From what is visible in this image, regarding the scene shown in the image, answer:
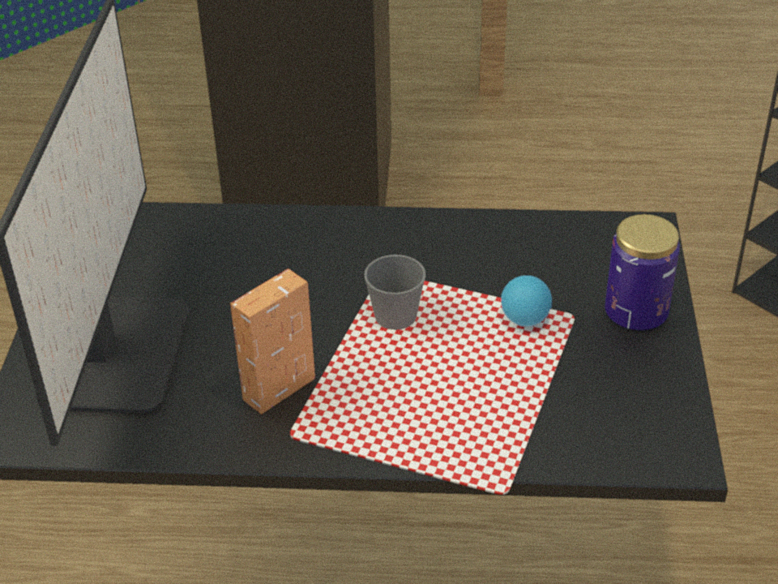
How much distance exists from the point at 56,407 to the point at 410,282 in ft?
1.748

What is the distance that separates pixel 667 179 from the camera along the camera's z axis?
11.366 feet

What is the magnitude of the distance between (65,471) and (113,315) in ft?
0.898

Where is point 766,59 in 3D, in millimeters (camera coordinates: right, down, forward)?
(1154, -710, 3925)

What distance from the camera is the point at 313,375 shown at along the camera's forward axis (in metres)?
1.702

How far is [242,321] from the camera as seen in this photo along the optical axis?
5.148ft

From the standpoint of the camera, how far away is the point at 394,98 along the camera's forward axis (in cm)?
379.5

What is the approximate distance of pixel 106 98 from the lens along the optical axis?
1657mm

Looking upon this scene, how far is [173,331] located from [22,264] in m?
0.426

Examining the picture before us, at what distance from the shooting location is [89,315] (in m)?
1.610

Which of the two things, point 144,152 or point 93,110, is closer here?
point 93,110

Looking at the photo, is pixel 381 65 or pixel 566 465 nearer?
pixel 566 465

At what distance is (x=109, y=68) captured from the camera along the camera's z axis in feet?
5.458

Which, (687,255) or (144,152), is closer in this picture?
(687,255)

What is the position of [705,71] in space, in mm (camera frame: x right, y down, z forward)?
(957, -665, 3878)

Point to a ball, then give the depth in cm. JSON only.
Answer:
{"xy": [526, 301], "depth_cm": 172.8}

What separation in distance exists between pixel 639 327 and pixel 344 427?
1.430 ft

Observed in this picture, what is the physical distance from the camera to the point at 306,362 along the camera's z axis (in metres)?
1.677

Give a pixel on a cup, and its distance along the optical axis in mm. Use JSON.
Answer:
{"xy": [395, 281], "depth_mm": 1796}
